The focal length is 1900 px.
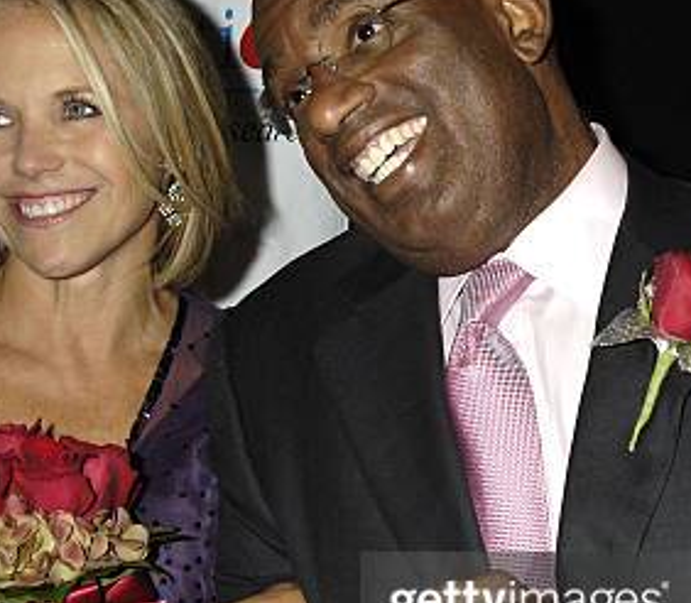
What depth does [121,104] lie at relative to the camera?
102 inches

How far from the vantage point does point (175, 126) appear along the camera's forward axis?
8.61 feet

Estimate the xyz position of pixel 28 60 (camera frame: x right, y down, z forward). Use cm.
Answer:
(-43, -33, 259)

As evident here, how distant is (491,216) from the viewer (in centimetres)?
218

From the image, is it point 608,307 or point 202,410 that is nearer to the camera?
point 608,307

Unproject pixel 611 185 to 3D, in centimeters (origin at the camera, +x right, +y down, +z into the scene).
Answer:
(30, -13, 222)

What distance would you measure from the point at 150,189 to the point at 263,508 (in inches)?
20.2

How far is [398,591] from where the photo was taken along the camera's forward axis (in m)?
2.10

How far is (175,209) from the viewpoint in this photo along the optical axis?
8.87 feet

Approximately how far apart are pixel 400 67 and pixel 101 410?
2.42 feet

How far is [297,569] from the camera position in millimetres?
2293

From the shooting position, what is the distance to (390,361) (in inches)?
87.5

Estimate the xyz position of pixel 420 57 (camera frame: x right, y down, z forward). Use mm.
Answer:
(84, -275, 2177)

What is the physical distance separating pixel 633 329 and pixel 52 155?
918 mm

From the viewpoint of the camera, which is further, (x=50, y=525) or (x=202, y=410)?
(x=202, y=410)

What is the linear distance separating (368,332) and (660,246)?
359 millimetres

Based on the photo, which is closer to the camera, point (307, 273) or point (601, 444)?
point (601, 444)

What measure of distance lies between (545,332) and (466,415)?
0.13 m

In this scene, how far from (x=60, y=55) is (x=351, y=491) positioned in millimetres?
792

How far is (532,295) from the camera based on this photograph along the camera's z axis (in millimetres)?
2182

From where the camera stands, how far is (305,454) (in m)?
2.28
